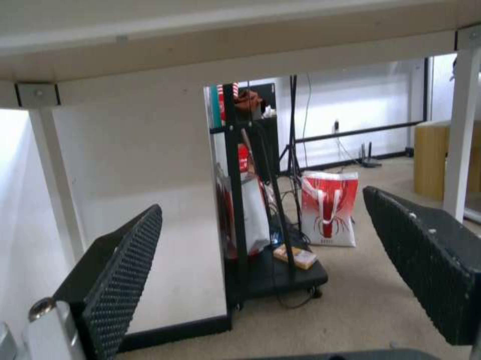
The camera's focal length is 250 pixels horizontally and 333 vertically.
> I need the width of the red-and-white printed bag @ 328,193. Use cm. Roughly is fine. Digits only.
27
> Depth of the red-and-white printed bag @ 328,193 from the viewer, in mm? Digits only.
1350
